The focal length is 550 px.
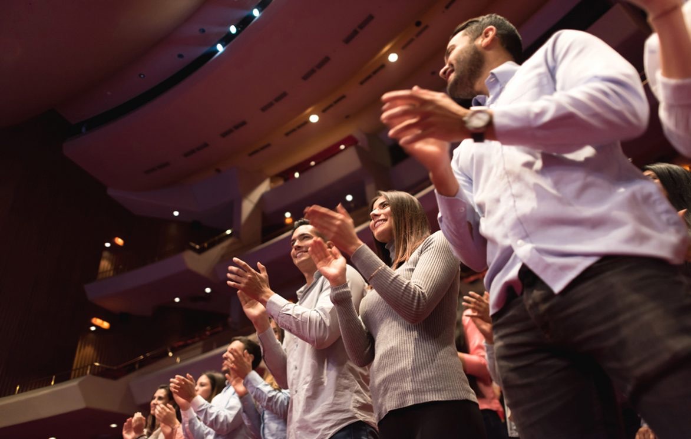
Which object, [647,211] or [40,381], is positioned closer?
[647,211]

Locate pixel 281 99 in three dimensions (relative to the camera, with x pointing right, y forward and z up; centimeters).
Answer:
(-167, 1458, 316)

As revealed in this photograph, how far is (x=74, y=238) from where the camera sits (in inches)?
637

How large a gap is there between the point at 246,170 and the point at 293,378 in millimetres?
15094

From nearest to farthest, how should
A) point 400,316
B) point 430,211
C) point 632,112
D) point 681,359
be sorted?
point 681,359 → point 632,112 → point 400,316 → point 430,211

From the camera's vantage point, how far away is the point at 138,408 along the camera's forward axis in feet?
44.4

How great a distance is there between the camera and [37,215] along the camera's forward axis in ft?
50.5

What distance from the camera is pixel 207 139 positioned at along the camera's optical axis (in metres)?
15.6

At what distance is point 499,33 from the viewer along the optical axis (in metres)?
1.71

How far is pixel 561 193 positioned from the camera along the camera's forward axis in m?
1.19

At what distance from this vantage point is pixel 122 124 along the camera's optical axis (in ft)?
49.2

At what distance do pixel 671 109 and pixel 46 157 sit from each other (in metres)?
18.1

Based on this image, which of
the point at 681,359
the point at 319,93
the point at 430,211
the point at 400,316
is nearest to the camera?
the point at 681,359

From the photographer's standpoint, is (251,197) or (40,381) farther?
(251,197)

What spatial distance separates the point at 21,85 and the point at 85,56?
75.6 inches

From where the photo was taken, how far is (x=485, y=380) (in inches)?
110

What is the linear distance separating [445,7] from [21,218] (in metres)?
12.3

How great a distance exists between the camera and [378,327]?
6.62 feet

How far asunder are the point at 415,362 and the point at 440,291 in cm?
25

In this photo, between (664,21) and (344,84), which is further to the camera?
(344,84)

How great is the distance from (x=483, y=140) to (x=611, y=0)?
36.6 ft

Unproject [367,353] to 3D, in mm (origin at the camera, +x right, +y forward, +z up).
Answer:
(79, 2000, -485)

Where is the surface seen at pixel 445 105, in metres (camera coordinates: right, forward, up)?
(0.22, 1.19, 0.25)
